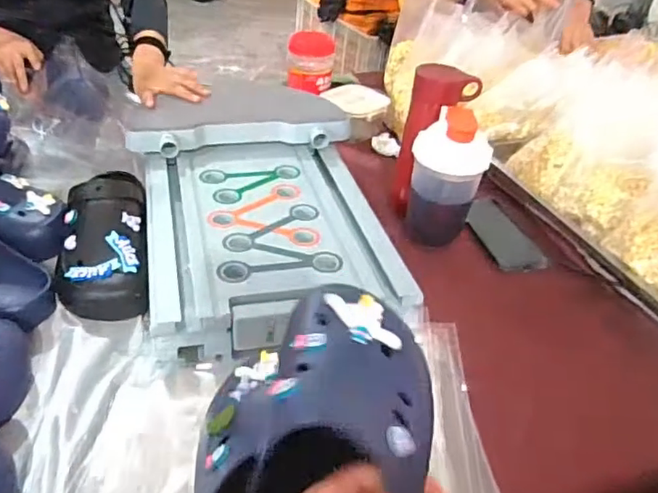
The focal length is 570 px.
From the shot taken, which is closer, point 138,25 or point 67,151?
point 67,151

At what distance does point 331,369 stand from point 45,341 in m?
0.40

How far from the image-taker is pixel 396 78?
1164 mm

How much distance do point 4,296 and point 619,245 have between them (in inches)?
30.56

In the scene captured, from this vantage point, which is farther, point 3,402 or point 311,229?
point 311,229

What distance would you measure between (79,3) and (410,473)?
123.3 centimetres

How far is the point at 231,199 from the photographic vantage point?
30.56 inches

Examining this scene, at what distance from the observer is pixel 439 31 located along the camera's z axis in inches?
43.16

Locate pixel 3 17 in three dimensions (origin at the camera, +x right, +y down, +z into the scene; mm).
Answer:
(-678, -480, 1149)

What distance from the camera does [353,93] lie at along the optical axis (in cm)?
110.2

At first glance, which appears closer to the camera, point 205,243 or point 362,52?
point 205,243

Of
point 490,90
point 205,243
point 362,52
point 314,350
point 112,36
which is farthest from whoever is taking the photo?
point 362,52

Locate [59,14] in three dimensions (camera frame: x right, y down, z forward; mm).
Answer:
(-574, -495, 1179)

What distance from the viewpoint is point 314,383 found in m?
0.39

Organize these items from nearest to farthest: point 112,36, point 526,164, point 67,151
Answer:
point 67,151, point 526,164, point 112,36

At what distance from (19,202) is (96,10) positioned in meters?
0.74

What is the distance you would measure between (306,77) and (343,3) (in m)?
1.77

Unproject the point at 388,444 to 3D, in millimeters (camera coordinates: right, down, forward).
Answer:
(36, 123, 357)

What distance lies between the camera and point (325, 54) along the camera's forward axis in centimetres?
113.0

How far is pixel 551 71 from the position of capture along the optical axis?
1.01 meters

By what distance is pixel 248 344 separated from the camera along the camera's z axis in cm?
61.9

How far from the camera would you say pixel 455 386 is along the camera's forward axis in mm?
637

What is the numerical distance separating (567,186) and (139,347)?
678 millimetres
